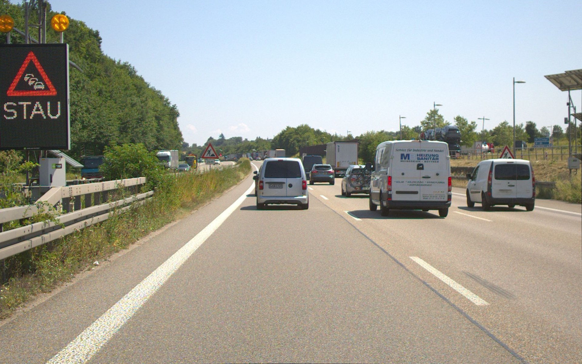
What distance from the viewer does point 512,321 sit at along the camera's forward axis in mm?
10616

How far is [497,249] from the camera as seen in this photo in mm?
19789

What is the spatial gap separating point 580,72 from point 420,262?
37.8 metres

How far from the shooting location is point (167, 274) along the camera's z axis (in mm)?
14847

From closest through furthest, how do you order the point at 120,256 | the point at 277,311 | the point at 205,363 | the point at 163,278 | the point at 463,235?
1. the point at 205,363
2. the point at 277,311
3. the point at 163,278
4. the point at 120,256
5. the point at 463,235

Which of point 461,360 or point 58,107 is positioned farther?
point 58,107

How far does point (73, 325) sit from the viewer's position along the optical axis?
399 inches

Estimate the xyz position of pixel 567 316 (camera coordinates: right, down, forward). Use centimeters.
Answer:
(298, 146, 1110)

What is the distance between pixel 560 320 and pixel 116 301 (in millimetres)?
4907

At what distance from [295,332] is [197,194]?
27887 mm

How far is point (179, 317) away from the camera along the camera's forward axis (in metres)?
10.7

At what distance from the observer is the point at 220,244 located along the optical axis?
20.3 meters

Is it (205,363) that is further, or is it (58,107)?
(58,107)

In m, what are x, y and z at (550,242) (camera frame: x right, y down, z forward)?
(5.42, 1.33, 21.54)

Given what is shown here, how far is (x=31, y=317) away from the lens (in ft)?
35.1

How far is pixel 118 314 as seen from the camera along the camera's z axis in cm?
1083

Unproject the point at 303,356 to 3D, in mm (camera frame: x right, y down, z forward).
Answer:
(117, 1449, 8525)

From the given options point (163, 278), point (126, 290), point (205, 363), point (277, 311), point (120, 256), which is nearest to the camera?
point (205, 363)

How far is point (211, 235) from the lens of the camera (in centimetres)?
2311

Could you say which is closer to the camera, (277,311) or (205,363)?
(205,363)

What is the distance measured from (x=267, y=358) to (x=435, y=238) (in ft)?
48.5

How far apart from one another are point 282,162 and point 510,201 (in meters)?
7.67

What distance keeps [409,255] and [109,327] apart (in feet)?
31.3
